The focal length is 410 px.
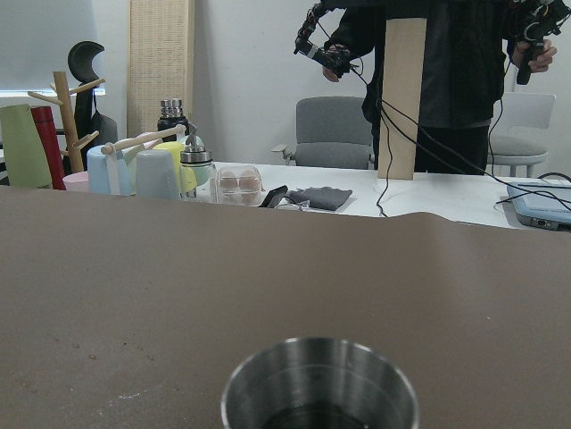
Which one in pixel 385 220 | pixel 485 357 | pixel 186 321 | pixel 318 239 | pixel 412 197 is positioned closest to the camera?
pixel 485 357

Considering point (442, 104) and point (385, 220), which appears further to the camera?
point (442, 104)

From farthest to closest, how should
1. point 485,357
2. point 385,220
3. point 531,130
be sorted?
point 531,130
point 385,220
point 485,357

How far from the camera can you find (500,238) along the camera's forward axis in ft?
1.560

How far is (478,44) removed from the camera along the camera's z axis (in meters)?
1.192

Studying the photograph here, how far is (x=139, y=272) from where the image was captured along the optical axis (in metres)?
0.413

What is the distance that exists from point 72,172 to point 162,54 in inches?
64.74

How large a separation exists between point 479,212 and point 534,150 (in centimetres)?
99.8

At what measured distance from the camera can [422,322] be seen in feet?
1.070

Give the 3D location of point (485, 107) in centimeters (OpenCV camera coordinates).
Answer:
(61.0, -33.3, 126.5)

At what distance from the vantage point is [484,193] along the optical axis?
3.220ft

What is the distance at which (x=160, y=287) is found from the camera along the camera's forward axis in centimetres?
38.4

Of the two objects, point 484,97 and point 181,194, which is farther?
point 484,97

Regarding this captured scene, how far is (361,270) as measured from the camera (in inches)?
16.04

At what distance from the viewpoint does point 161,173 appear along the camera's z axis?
68.1cm

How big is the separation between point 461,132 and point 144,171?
1024 mm

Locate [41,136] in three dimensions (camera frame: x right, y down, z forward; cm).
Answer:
(-48.2, -15.9, 81.6)

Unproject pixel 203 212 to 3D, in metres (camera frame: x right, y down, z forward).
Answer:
(-0.114, -0.006, 0.576)

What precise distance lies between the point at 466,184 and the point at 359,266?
0.758 metres

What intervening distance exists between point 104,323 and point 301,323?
156mm

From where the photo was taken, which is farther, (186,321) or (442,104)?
(442,104)

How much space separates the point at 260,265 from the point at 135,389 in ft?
0.600

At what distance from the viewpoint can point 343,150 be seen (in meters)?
2.208
